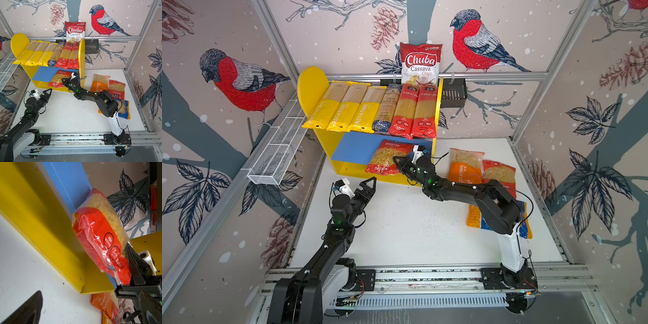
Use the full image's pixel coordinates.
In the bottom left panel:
What distance is the red macaroni bag near (x=96, y=236) from the robot's fingertips in centimetres? Around 6.9 cm.
